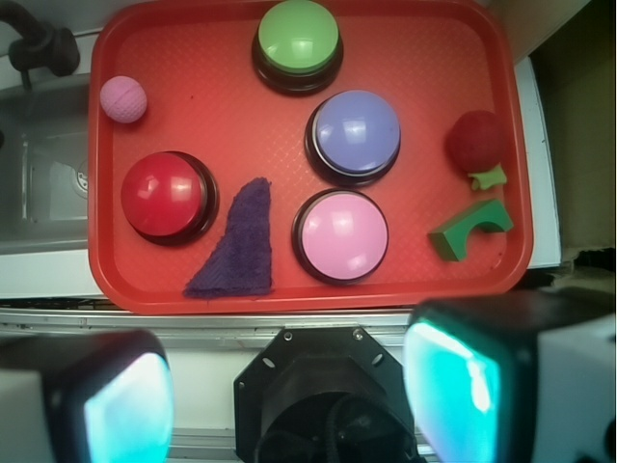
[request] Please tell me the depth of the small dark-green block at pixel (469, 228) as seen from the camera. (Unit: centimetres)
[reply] 26.9 centimetres
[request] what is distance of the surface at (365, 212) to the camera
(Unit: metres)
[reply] 0.264 metres
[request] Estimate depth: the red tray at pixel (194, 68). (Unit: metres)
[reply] 0.304 metres
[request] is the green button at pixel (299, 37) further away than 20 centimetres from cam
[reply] Yep
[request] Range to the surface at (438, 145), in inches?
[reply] 11.8 inches
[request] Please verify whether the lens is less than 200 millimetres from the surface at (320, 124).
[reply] Nope
